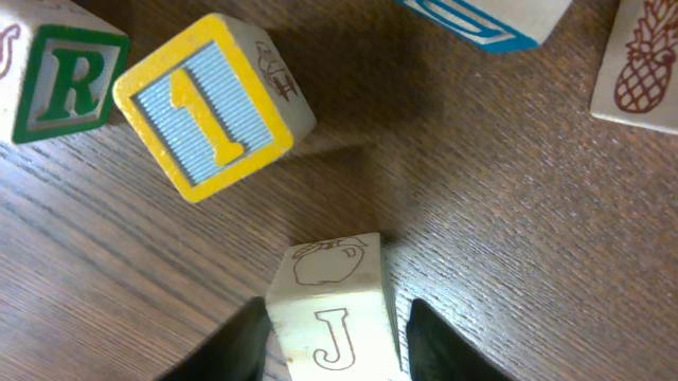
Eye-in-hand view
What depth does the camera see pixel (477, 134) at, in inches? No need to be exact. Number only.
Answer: 4
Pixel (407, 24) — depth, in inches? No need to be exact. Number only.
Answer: 4
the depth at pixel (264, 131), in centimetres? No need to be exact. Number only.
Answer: 7
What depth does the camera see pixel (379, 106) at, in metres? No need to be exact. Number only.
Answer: 0.10
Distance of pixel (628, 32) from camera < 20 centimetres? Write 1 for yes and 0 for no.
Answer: 1
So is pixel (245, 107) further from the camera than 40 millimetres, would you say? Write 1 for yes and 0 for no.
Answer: 1
